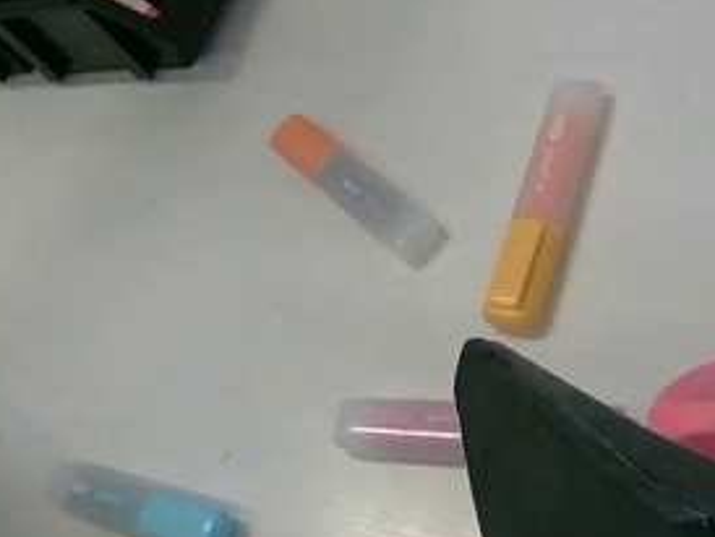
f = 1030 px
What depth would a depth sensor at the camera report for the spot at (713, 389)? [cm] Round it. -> approximately 25 cm
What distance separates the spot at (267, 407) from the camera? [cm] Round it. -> approximately 47 cm
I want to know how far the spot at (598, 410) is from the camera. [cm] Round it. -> approximately 12 cm
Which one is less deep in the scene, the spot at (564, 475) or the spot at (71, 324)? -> the spot at (564, 475)
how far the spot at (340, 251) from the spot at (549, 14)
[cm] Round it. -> approximately 15 cm
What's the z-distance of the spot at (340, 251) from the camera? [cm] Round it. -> approximately 49 cm
